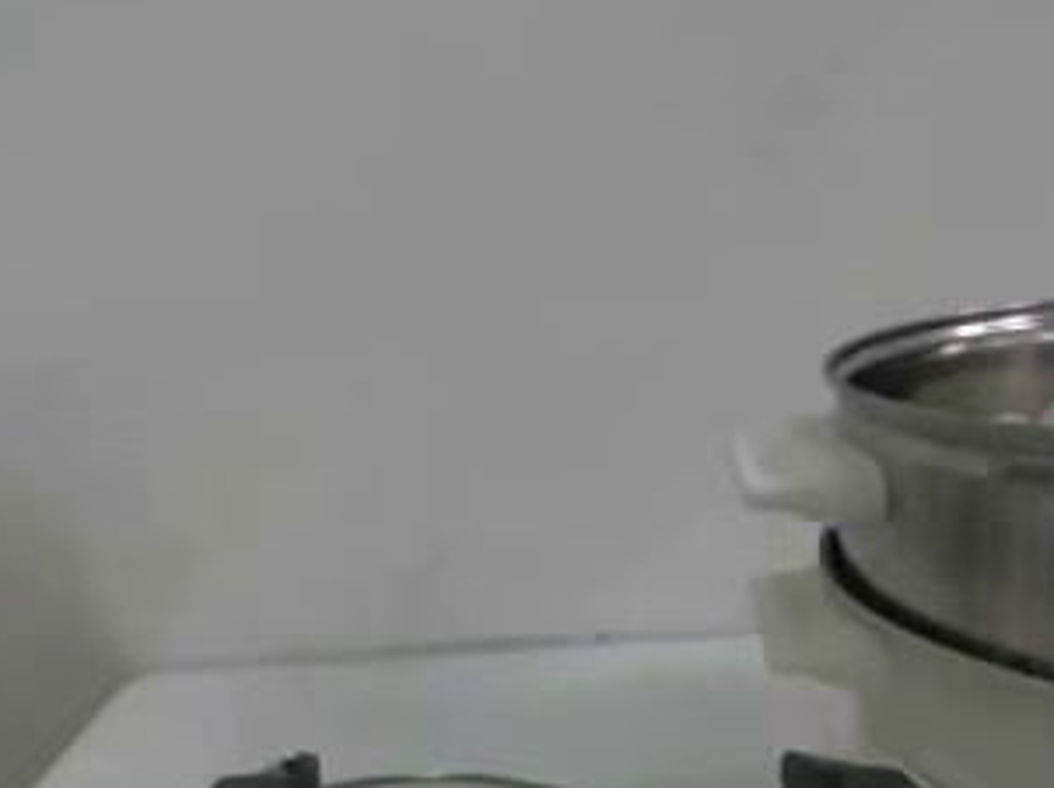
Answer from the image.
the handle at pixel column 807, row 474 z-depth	38.2 centimeters.
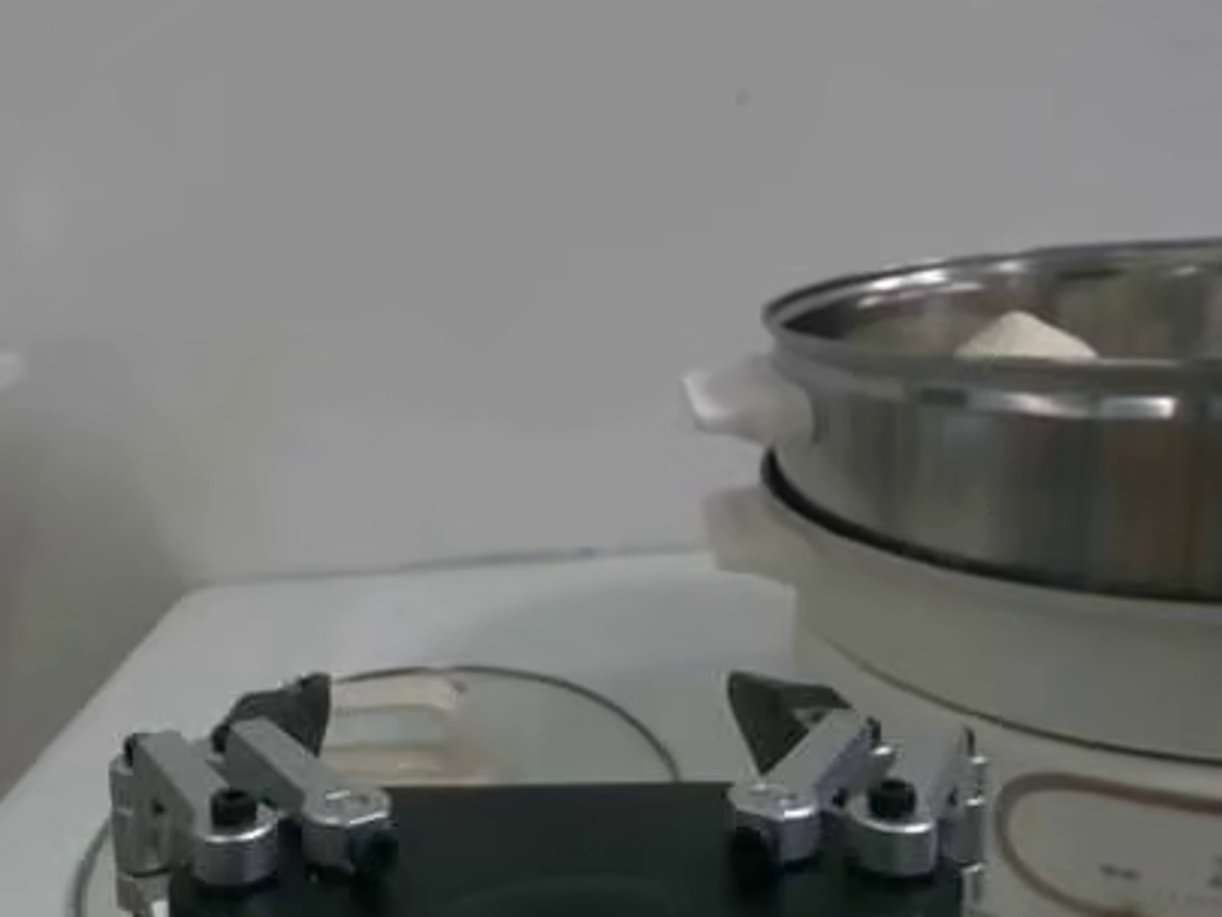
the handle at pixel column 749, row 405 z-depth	38.9 centimeters.
